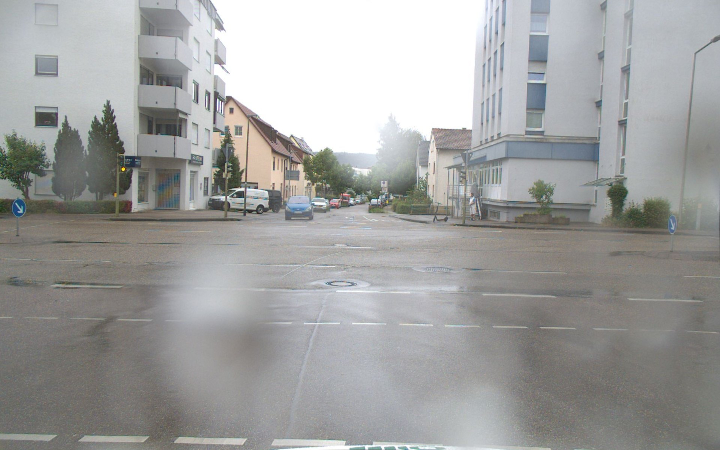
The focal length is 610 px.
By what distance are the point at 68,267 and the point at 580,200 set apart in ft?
100

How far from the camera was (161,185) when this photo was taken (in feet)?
130

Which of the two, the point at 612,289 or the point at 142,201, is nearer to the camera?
the point at 612,289

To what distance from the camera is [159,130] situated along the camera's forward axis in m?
43.0

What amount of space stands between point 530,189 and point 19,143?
2904 centimetres

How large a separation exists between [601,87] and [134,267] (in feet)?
102

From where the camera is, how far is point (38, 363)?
6441 millimetres

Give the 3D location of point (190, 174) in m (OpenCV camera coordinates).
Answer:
(-11.71, -2.99, 40.45)

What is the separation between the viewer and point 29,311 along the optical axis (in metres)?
9.74

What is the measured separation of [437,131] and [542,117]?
40.8 m

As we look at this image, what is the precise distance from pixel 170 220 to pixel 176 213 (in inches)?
230

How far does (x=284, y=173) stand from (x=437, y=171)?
1927cm

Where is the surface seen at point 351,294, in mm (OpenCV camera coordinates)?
(-273, 1365, 11809)

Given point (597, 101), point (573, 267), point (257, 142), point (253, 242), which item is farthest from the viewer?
point (257, 142)

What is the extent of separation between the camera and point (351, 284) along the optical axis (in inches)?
533

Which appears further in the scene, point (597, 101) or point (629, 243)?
point (597, 101)

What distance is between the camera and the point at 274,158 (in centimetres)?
6724

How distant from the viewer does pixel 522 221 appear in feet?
113

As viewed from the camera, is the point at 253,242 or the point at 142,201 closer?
the point at 253,242

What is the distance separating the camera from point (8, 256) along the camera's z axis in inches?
657

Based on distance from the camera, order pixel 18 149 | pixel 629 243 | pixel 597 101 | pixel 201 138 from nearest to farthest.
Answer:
pixel 629 243
pixel 18 149
pixel 597 101
pixel 201 138

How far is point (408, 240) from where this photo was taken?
2285cm

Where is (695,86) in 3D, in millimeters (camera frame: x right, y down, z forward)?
(17265, -6741, 31704)
